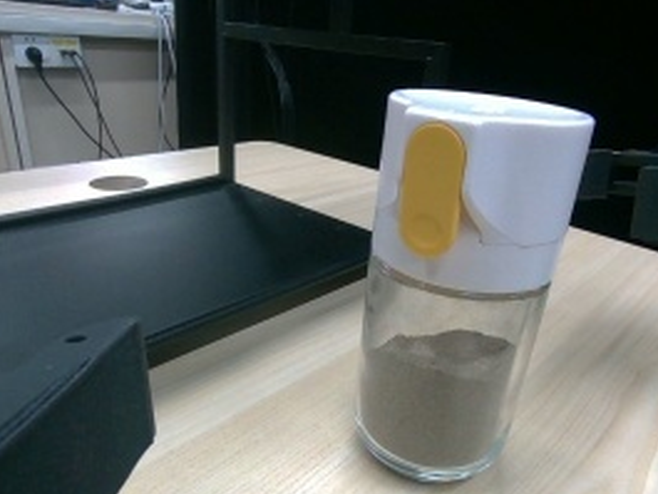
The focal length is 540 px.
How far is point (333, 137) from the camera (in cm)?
140.1
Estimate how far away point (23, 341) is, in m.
0.245
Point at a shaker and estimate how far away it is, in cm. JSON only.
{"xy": [482, 155], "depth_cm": 13.7}
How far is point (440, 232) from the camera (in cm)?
14.5
